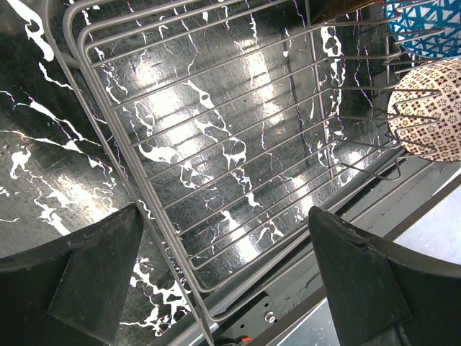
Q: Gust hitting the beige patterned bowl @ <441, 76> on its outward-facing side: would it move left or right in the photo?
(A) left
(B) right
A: A
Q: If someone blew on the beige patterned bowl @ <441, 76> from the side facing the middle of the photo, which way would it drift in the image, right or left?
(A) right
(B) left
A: A
